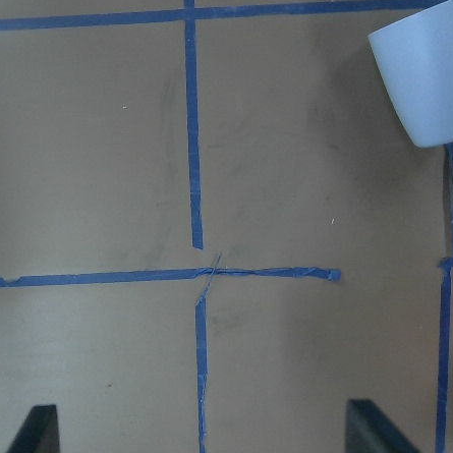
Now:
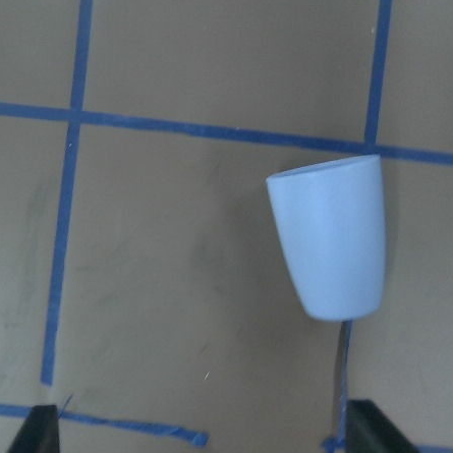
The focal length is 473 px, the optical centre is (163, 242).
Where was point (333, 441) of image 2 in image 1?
[449, 259]
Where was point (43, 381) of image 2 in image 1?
[195, 246]
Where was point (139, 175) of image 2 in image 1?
[252, 56]
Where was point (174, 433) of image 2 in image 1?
[311, 272]
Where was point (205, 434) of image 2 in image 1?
[337, 270]
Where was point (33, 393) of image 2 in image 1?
[188, 257]
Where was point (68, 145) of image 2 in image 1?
[187, 40]
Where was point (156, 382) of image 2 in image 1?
[289, 233]
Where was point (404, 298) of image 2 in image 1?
out of view
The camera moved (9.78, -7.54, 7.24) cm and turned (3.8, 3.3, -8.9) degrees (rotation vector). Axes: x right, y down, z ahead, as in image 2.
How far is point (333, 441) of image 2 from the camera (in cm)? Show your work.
In image 1: (449, 259)
Lens distortion: small
Corrected for the turn = (449, 259) rotated by (-3.8, -3.3, 8.9) degrees = (407, 330)
Shift in y = 330 - 441 = -111 px
Pixels from centre = 330 - 242 = 88 px
Depth = (focal length · move down - pixels from centre · move ahead) / shift = (473 · (-7.54) - 88 · 7.24) / (-111) = (-3566.42 - 637.12) / (-111) = -4203.54 / (-111) = 37.9 cm
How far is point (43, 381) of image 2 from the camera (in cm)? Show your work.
In image 1: (195, 246)
Lens distortion: small
Corrected for the turn = (195, 246) rotated by (-3.8, -3.3, 8.9) degrees = (164, 280)
Shift in x = 164 - 43 = 121 px
Pixels from centre = 164 - 163 = 1 px
Depth = (focal length · move right - pixels from centre · move ahead) / shift = (473 · 9.78 - 1 · 7.24) / 121 = (4625.94 - 7.24) / 121 = 4618.7 / 121 = 38.2 cm
